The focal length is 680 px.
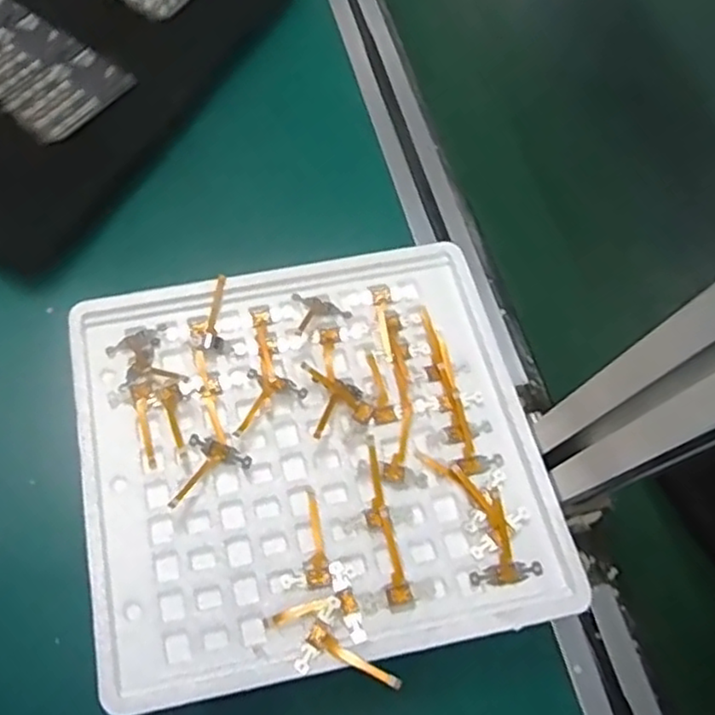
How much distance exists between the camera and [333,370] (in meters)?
0.37

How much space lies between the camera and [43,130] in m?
0.43

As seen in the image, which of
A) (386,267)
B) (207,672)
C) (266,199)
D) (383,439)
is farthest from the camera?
(266,199)

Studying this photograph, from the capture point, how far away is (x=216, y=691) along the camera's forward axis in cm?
29.5

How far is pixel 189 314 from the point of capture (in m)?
0.37

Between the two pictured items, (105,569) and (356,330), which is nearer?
(105,569)

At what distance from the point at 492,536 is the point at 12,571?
25.3 cm

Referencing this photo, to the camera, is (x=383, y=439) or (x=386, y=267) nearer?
(x=383, y=439)

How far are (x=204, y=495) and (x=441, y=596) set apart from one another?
124 millimetres

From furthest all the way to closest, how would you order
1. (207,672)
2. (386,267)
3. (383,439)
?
1. (386,267)
2. (383,439)
3. (207,672)

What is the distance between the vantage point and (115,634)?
0.980 feet

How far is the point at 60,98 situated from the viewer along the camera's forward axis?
0.44 m

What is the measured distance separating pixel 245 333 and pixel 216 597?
0.14 m

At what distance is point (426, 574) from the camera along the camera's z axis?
1.090ft

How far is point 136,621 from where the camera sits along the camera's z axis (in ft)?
1.00

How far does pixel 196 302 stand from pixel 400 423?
0.426ft

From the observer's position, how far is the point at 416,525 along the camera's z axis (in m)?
0.34

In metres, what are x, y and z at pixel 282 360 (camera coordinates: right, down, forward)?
(-0.042, 0.002, 0.370)

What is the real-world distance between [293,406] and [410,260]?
112 mm

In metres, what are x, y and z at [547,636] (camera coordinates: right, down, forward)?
(0.101, 0.152, 0.391)

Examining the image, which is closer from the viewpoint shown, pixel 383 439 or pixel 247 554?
pixel 247 554

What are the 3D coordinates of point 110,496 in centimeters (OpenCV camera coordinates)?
(-12.3, 6.9, 32.5)

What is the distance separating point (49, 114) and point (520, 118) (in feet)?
3.60
